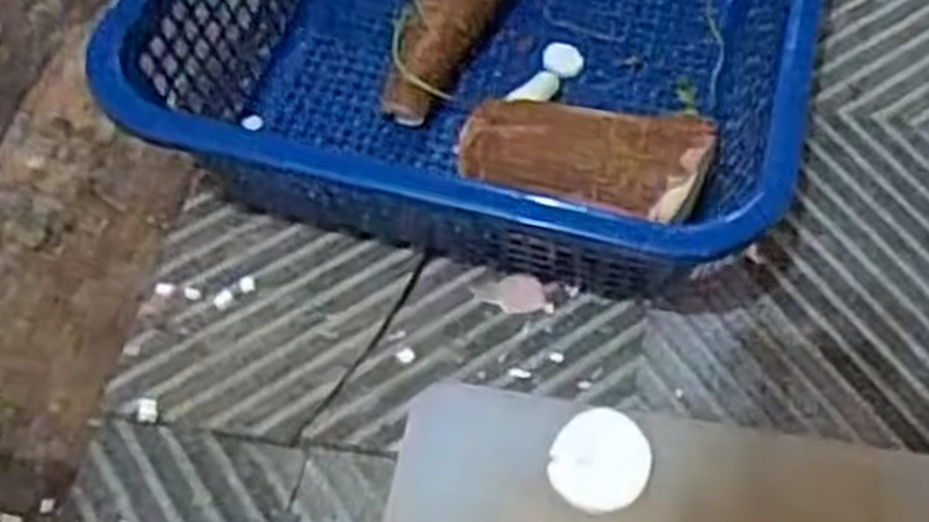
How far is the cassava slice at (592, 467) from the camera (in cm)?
39.7
